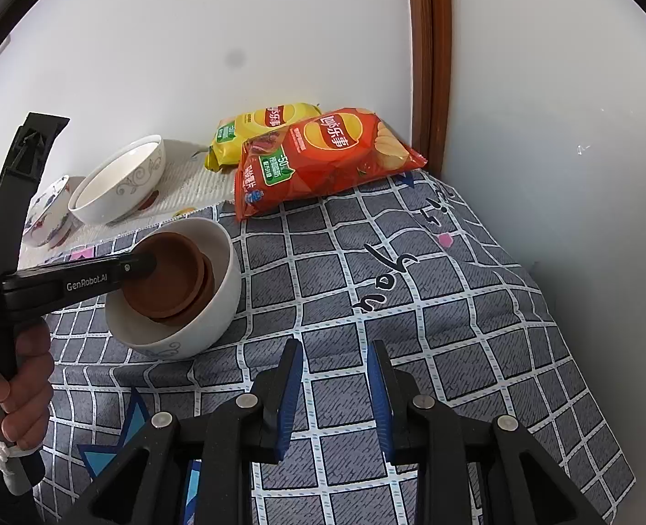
Distance of the point at (252,399) from the lens?
(a) 36 millimetres
(b) 17 millimetres
(c) 76 millimetres
c
Distance of the point at (268,444) from the lens?
(a) 25 millimetres
(b) 39 millimetres
(c) 62 millimetres
(d) 16 millimetres
c
Distance of the point at (264,295) from the lens?
(a) 143 millimetres
(b) 234 millimetres
b
Distance of the point at (473,325) from the lens?
(a) 189 millimetres
(b) 96 millimetres
a
Distance of the point at (348,262) from the lens?
(a) 343 millimetres
(b) 166 millimetres
(c) 239 millimetres
c
